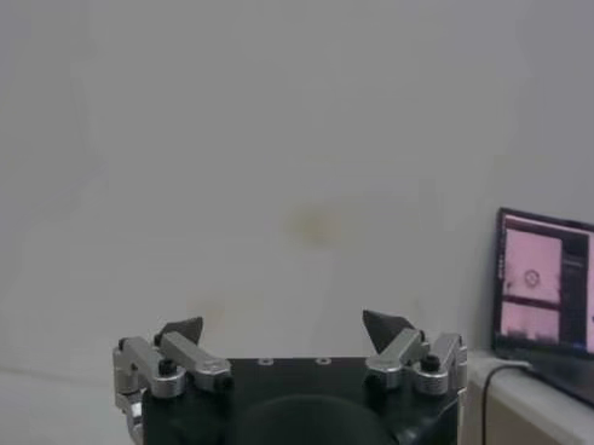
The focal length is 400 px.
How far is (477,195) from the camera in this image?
743 mm

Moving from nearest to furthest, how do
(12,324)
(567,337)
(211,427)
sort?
1. (211,427)
2. (12,324)
3. (567,337)

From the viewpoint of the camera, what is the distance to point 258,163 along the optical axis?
67.3 centimetres

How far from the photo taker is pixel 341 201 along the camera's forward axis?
0.697 m

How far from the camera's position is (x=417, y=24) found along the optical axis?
2.381ft

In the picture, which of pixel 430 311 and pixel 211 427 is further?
pixel 430 311

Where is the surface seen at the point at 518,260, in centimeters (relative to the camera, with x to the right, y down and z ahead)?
(39.4, 6.8, 73.7)

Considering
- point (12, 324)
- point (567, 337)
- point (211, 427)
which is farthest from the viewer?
point (567, 337)

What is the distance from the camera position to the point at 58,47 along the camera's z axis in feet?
2.124

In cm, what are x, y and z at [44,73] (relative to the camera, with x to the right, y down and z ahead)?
(-42.7, -25.3, 64.2)

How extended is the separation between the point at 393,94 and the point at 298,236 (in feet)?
0.985

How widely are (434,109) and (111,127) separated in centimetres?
56.3

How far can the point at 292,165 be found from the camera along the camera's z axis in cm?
68.2

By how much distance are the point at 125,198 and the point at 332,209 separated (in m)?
0.349

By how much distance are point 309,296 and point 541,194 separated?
47.2 centimetres

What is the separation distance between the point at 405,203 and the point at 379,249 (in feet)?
0.308

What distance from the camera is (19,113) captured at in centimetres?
63.6

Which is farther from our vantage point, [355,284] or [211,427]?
[355,284]

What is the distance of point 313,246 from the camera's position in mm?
688

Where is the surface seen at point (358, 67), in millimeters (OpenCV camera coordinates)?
(106, -270, 706)

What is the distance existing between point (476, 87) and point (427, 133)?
0.127 meters

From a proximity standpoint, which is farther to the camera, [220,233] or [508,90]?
[508,90]

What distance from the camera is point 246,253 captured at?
26.33 inches
